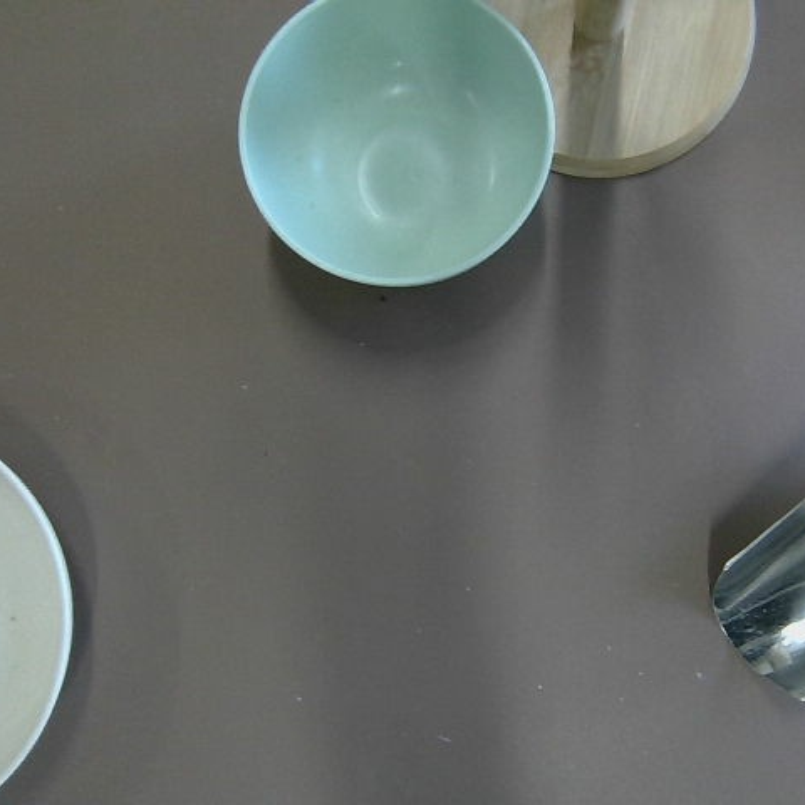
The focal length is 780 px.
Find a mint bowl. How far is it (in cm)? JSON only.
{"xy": [398, 133], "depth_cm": 37.5}
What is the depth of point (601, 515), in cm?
37.1
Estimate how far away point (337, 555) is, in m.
0.374
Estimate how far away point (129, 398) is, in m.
0.383
